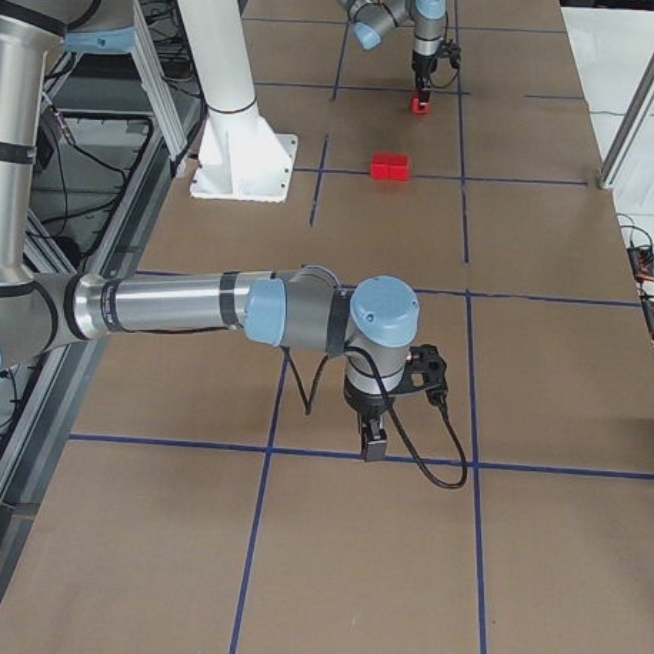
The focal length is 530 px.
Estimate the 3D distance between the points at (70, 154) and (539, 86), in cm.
222.7
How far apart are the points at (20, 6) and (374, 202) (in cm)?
95.9
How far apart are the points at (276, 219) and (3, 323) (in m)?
0.833
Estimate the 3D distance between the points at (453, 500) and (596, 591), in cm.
27.0
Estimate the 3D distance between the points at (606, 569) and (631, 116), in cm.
100.7
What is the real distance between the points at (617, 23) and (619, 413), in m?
1.828
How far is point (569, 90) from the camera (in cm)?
170.8
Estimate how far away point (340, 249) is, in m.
1.316
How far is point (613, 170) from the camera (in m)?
1.381
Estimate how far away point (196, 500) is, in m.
0.970
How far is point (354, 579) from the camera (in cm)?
89.5
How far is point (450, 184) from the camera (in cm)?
145.0
